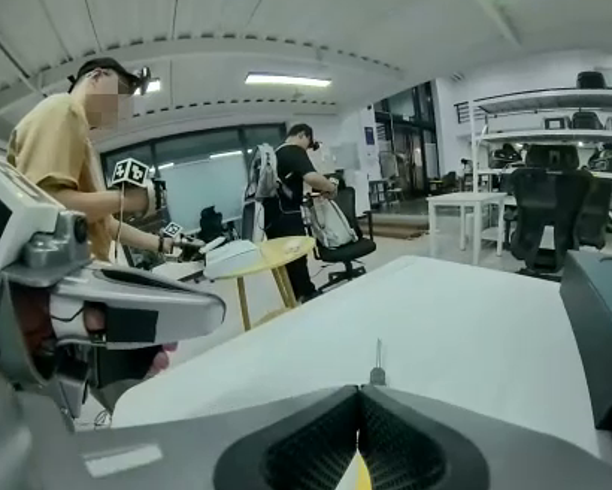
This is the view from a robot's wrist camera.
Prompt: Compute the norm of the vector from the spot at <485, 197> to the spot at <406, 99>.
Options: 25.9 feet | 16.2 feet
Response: 16.2 feet

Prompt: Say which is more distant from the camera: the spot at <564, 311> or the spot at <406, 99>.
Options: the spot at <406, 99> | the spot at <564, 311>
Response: the spot at <406, 99>

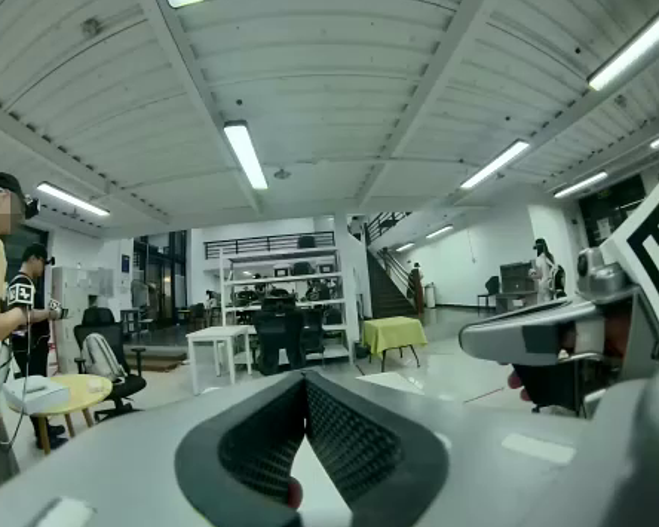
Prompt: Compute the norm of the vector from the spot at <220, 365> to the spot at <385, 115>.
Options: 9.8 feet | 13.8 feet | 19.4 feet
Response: 13.8 feet

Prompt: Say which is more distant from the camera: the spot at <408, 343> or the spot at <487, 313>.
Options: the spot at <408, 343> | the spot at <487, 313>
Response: the spot at <487, 313>

